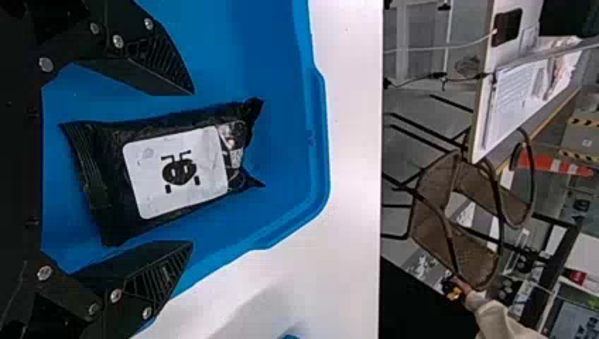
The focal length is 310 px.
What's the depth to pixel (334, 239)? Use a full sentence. The camera is separated from pixel (334, 239) by 43.7 cm.
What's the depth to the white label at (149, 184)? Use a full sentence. The camera is separated from the white label at (149, 184) by 20.6 cm.
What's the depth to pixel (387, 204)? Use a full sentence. The camera is separated from pixel (387, 204) by 203.5 cm.
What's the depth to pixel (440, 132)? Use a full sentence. The camera is separated from pixel (440, 132) by 234.6 cm.
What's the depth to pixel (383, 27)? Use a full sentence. The camera is separated from pixel (383, 27) by 156.9 cm.
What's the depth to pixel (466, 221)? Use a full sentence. The camera is separated from pixel (466, 221) by 348.8 cm.
